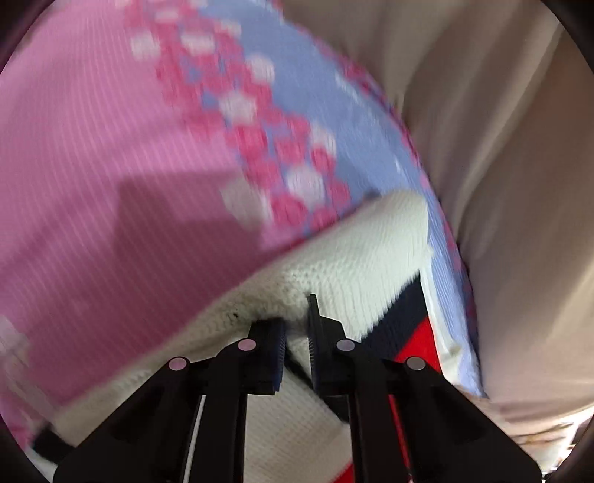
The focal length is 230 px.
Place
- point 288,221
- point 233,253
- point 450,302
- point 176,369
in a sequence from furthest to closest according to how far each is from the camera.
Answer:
point 450,302, point 288,221, point 233,253, point 176,369

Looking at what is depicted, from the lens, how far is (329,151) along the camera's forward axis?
22.0 centimetres

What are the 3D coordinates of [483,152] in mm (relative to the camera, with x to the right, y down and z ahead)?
(288, -140, 244)

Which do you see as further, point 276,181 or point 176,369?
point 276,181

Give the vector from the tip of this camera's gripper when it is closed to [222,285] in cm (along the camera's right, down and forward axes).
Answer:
(-4.7, -0.7, 0.9)

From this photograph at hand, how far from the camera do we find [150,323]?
0.109m

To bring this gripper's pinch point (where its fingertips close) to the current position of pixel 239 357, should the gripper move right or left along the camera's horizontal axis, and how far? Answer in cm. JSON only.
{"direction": "left", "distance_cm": 1.9}

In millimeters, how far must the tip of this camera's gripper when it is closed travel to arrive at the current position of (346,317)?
47

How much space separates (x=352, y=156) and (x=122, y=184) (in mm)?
224

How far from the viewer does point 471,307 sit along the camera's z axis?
38.1 centimetres

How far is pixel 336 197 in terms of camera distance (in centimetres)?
21.1

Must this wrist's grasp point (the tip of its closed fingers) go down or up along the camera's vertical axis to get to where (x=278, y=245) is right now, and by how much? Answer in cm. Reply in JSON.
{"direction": "up", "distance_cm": 3.3}

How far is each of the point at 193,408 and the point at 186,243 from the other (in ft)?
0.330

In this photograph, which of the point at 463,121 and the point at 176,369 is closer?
the point at 176,369

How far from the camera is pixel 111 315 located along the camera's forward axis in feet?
0.315

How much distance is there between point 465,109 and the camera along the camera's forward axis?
0.231 m

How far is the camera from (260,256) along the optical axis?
0.521 feet

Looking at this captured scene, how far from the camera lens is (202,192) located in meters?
0.144

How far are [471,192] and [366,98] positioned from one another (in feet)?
0.792

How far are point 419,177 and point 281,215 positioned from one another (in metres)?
0.294

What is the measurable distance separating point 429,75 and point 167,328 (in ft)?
1.505

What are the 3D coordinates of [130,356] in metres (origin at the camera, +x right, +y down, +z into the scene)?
(-0.098, 0.067, 0.096)

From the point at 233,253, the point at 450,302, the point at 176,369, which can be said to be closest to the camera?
the point at 176,369

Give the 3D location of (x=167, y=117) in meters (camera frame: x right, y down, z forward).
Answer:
(-0.098, -0.096, 0.136)

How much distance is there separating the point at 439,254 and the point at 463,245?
0.112 metres

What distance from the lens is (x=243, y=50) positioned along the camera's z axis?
0.628ft

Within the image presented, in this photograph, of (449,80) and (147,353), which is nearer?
(147,353)
